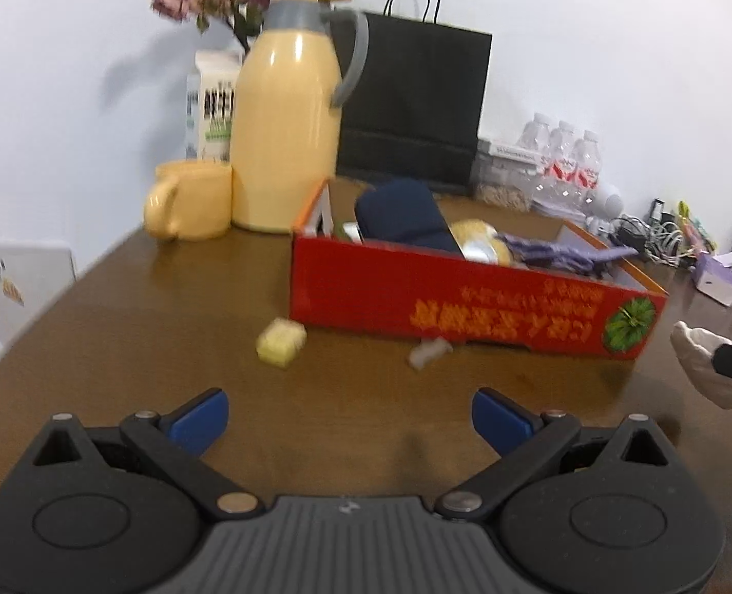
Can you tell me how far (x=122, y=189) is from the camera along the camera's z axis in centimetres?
65.1

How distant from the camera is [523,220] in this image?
1.532ft

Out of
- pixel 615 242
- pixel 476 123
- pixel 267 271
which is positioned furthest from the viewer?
pixel 615 242

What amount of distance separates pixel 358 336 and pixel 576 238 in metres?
0.333

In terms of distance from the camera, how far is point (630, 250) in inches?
12.86

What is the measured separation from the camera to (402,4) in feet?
1.771

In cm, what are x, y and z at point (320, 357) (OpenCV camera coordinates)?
(-3.1, 4.1, 25.4)

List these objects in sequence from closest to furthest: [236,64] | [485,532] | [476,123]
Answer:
[485,532] < [236,64] < [476,123]

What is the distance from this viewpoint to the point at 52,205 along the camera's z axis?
2.092 ft

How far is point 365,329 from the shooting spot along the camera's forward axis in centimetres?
27.8

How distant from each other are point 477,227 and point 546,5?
0.591m

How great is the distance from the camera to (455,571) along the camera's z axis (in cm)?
4.3

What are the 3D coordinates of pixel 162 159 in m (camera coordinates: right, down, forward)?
(-0.392, -0.267, 0.635)

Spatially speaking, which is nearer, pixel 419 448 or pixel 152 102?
pixel 419 448

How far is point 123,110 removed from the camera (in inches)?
22.70

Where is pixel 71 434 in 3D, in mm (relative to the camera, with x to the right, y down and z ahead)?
(-71, 34, 69)

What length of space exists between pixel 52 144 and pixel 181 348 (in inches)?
29.38

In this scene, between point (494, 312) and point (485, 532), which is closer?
point (485, 532)

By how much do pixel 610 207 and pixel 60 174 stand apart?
118.9 centimetres

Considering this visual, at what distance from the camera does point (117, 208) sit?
66.6cm

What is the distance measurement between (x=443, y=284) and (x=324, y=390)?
0.350ft

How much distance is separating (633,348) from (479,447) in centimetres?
21.0

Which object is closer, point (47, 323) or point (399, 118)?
point (47, 323)
